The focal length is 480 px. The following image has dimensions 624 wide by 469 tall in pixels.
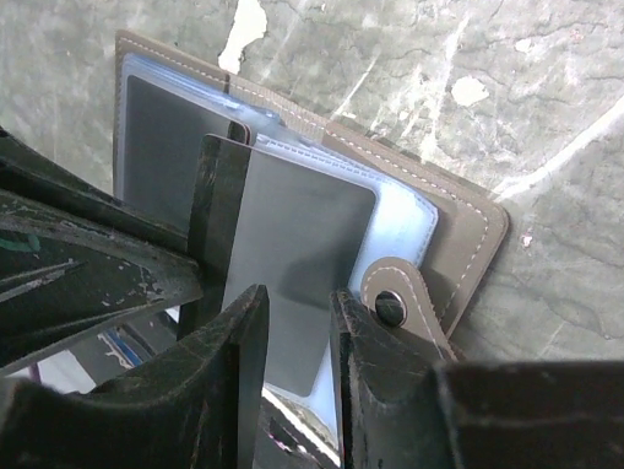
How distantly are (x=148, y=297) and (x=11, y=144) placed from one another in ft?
0.211

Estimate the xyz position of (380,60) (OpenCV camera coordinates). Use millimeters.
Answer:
(18, -46, 128)

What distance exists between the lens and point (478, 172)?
118mm

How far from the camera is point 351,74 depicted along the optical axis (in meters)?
0.135

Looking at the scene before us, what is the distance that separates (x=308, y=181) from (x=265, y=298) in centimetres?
4.0

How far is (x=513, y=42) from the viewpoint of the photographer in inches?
4.15

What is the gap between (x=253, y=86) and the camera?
0.525ft

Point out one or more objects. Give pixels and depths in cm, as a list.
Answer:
- grey card [297, 242]: 14.4 cm

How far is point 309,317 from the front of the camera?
0.155 meters

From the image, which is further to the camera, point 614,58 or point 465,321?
point 465,321

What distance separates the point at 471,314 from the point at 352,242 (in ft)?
0.123

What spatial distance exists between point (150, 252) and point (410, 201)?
81 mm

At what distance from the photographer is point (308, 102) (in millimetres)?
148

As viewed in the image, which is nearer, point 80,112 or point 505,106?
point 505,106

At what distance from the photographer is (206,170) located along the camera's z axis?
0.146 m

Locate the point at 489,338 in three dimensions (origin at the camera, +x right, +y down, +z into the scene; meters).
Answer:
(0.047, 0.027, 0.126)

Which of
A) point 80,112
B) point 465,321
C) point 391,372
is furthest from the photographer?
point 80,112

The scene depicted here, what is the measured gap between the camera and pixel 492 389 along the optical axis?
0.107 feet
